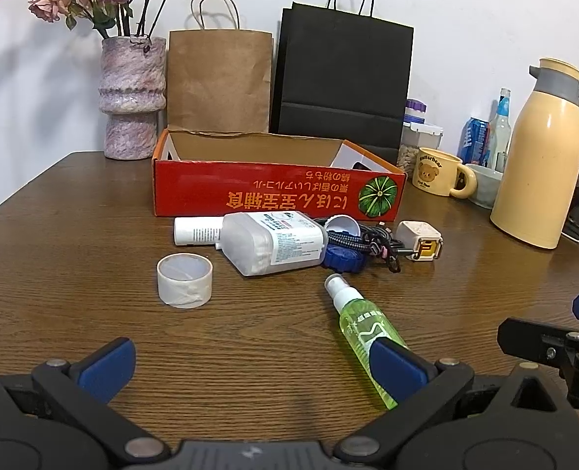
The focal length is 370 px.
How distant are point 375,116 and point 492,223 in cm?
30.3

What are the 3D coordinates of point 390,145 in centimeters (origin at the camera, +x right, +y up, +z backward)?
(20.9, 18.2, -71.8)

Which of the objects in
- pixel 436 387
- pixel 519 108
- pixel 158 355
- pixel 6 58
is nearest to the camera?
pixel 436 387

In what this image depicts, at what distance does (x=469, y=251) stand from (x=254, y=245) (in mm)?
312

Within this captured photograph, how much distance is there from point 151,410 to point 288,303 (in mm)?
146

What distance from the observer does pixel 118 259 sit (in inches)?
12.67

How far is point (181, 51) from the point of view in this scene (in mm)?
640

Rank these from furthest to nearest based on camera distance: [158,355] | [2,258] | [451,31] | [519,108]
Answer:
[519,108], [451,31], [2,258], [158,355]

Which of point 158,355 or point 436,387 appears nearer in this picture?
point 436,387

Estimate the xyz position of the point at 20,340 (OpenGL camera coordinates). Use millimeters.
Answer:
(-189, -74, -201)

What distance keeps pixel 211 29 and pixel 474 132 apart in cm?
66.3

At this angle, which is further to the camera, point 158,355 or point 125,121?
point 125,121

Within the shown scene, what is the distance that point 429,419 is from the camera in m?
0.069

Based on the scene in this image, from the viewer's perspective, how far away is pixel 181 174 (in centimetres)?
40.2

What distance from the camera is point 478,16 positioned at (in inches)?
28.74

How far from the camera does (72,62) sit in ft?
2.072

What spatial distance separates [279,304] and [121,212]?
25.2 cm

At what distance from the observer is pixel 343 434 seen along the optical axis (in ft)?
0.608

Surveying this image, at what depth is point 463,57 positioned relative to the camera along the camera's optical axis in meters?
0.775

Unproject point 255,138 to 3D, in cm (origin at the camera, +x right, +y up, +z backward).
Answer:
(-5.9, 17.0, -63.2)

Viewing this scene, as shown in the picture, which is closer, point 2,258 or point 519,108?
point 2,258

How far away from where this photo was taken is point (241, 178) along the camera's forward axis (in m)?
0.423

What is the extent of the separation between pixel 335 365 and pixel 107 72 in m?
0.619
